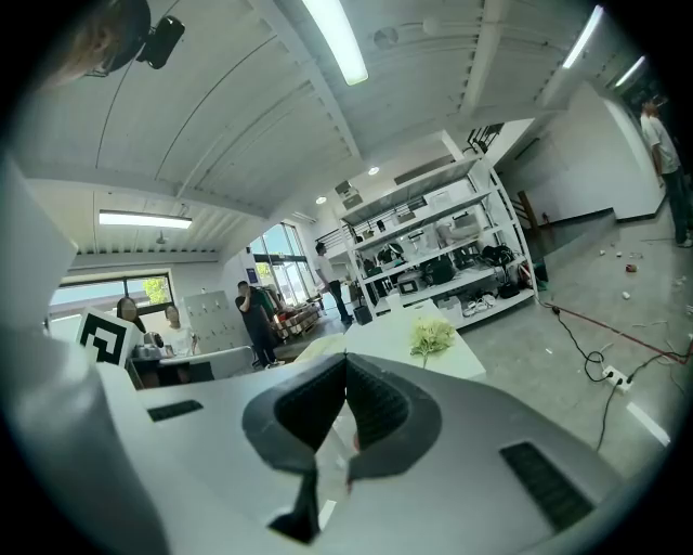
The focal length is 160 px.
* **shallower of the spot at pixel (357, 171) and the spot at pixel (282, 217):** the spot at pixel (357, 171)
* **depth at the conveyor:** no conveyor in view
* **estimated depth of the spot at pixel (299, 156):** 1.9 m
